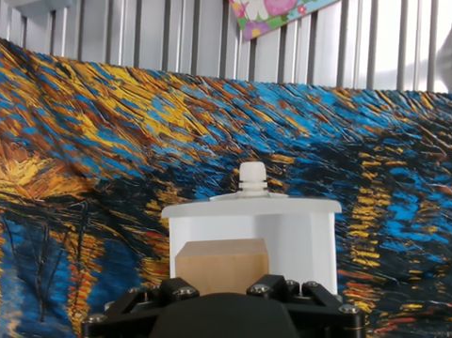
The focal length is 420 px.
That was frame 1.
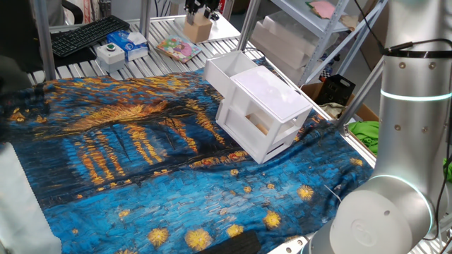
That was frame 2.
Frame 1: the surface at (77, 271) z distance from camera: 59.1 centimeters.
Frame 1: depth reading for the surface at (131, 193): 58.9 centimeters.
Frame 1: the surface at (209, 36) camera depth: 59.3 centimeters.
